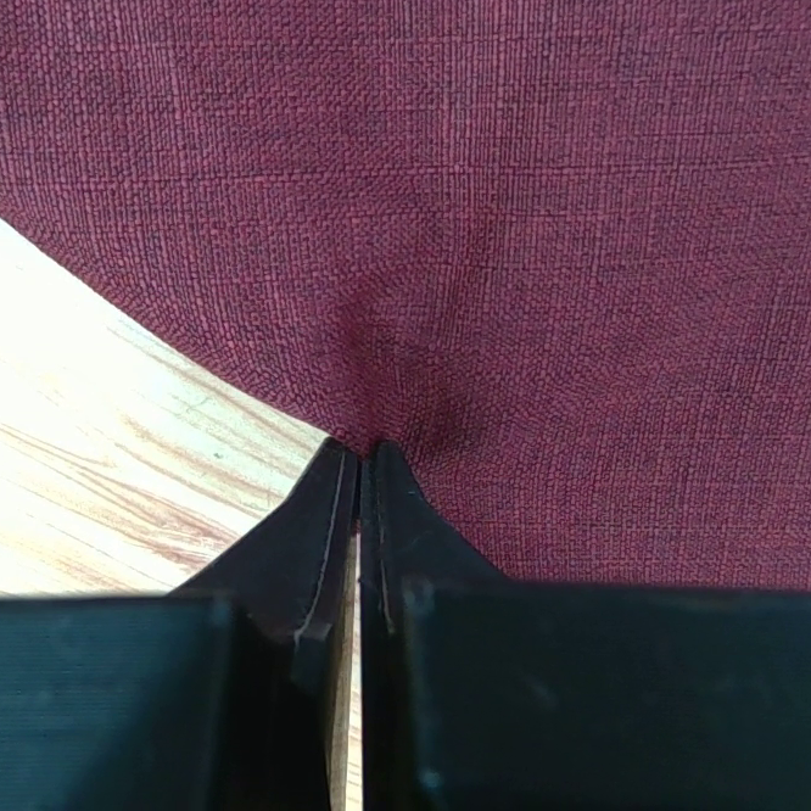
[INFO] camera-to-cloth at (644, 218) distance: 131 millimetres.
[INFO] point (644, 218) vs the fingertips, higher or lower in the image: Higher.
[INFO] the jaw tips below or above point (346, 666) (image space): Above.
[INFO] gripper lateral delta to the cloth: Right: 49 millimetres.
